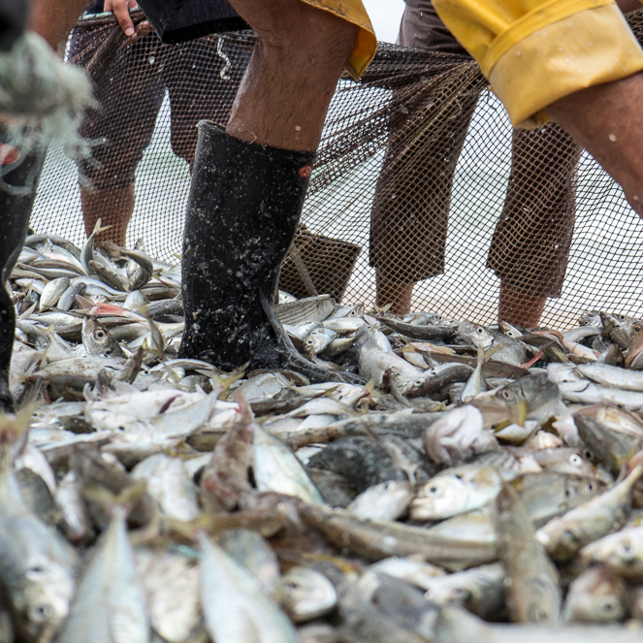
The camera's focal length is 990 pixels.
Q1. Give the depth of the yellow sleeve cuff seen at (562, 60) relative to the camera. Give it in cm. Leave out the unit.
A1. 90.8

